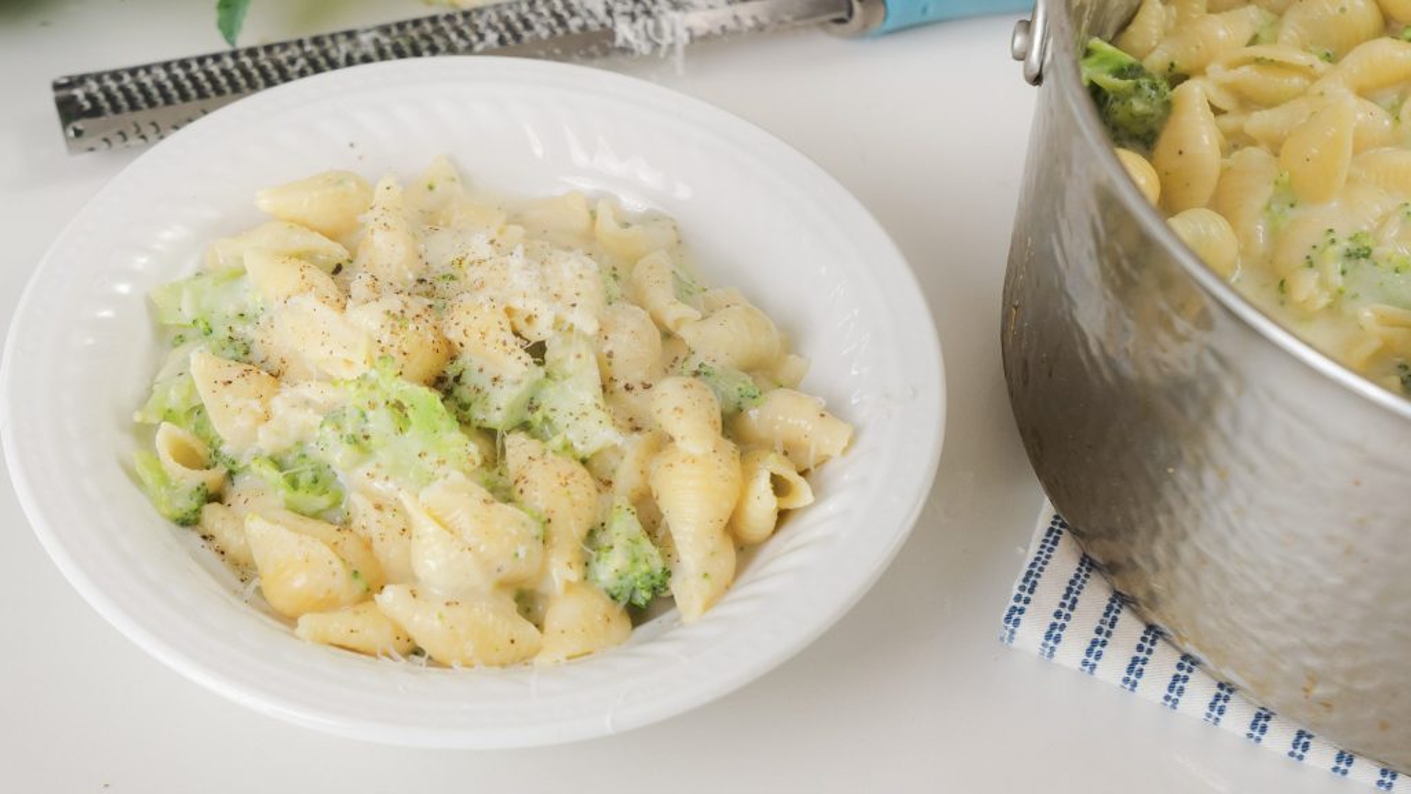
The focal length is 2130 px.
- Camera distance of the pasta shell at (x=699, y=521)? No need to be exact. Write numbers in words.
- four hundred sixty-eight millimetres
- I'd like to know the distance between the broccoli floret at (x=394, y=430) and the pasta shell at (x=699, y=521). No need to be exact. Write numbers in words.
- seventy-three millimetres
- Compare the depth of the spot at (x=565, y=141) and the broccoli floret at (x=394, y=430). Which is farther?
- the spot at (x=565, y=141)
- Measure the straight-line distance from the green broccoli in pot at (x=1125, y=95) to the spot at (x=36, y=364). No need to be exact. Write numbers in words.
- two hundred sixty-one millimetres
